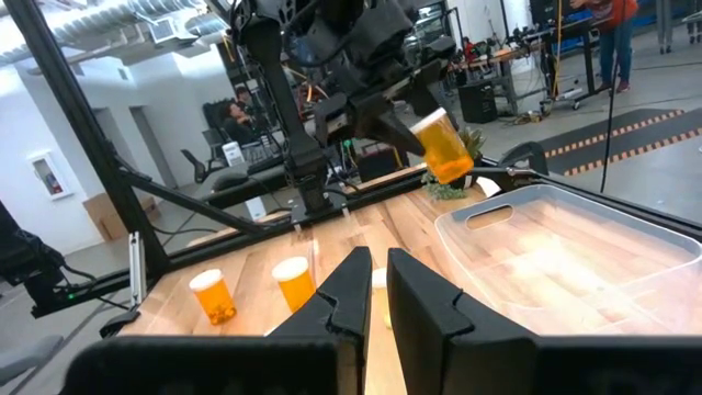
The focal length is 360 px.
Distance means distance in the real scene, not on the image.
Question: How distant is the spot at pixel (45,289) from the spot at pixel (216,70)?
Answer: 4.77m.

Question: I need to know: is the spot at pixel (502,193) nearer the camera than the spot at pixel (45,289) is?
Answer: Yes.

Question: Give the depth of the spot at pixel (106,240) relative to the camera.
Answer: 4.21m.

